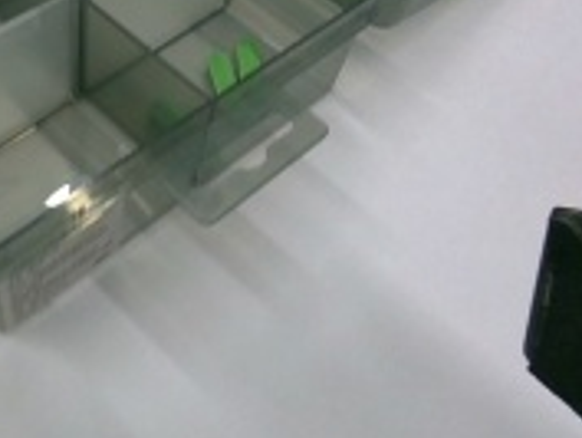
the point at (461, 80) distance to camera: 24.3 centimeters
camera range gap the point at (560, 44) over the point at (110, 215): 10.5 centimeters
the point at (396, 195)/the point at (215, 288) closer to camera: the point at (215, 288)
distance from camera to the point at (383, 340): 18.6 centimeters
the point at (386, 265) camera range: 19.8 centimeters
